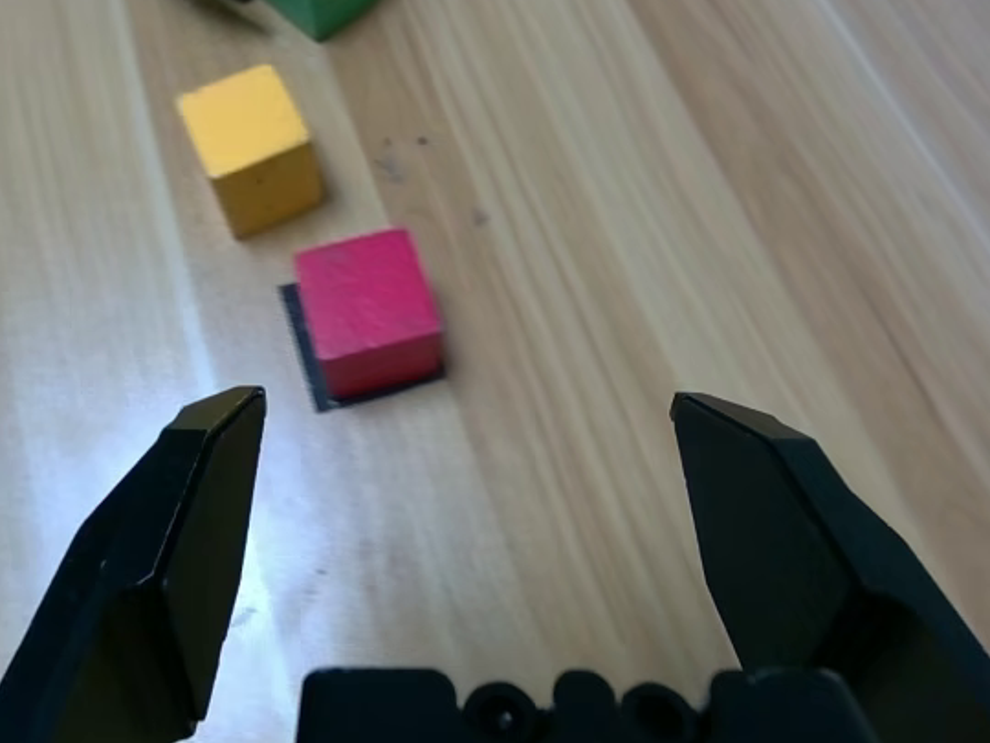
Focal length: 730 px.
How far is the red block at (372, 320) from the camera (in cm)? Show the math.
Real size ≈ 5.2 cm
Edges: (351, 238), (389, 385)
Apparent size = √((389 − 351)² + (385 − 238)²) = 152 px
Depth = focal length × real size ÷ apparent size = 730 × 5.2 ÷ 152 = 25.0 cm
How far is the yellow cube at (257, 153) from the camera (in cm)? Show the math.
Real size ≈ 5.4 cm
Edges: (226, 79), (285, 219)
Apparent size = √((285 − 226)² + (219 − 79)²) = 152 px
Depth = focal length × real size ÷ apparent size = 730 × 5.4 ÷ 152 = 25.9 cm
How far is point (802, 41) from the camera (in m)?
0.321
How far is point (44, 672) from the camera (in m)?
0.068
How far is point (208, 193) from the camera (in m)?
0.291
